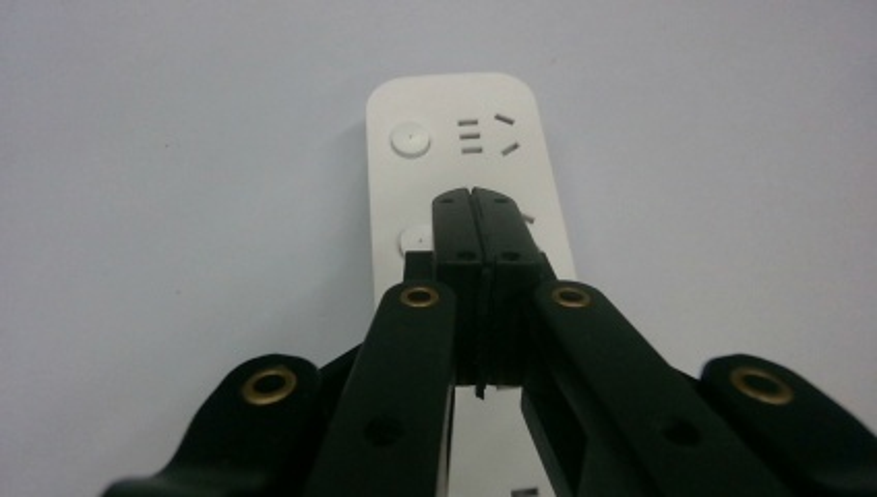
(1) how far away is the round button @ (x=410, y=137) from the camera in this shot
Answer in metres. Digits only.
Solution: 0.174
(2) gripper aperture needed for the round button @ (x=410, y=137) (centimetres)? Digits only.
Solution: 1.4
